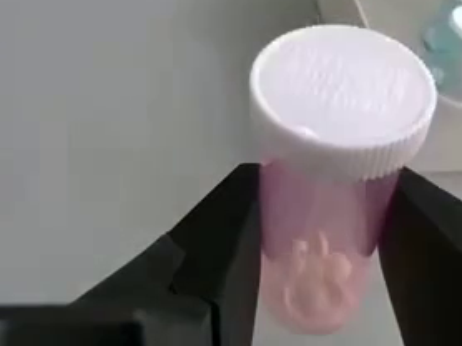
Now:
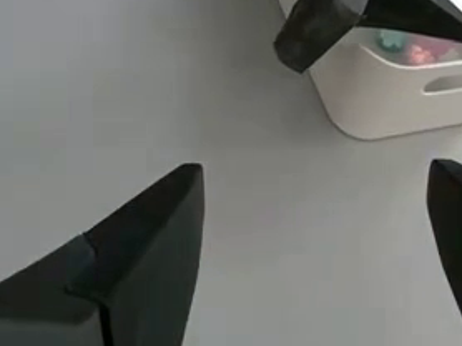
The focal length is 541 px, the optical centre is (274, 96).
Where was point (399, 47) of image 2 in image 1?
[444, 83]
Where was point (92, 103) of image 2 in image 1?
[134, 105]
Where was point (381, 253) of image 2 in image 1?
hidden
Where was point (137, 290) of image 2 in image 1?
on the gripper
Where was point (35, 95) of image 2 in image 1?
[79, 90]
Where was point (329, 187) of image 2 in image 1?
hidden
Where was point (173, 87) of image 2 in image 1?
[216, 98]
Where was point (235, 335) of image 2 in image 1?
out of view
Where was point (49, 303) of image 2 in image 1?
on the gripper
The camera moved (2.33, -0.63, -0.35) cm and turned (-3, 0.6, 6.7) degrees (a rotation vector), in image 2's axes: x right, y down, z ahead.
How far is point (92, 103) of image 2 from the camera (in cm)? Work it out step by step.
Match in image 1: (134, 105)
Lens distortion: small
Corrected for the turn = (134, 105) rotated by (3, -0.6, -6.7) degrees = (128, 93)
Parallax in x = 128 - 92 = 36 px
Pixels from centre = 128 - 274 = -146 px
Depth = (focal length * move right - pixels from centre * move ahead) / parallax = (541 * 2.33 - (-146) * (-0.35)) / 36 = (1260.53 - 51.1) / 36 = 1209.43 / 36 = 33.6 cm
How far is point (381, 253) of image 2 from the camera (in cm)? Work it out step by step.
Match in image 1: hidden, so can't triangulate
Depth by eye ≈ 30.2 cm
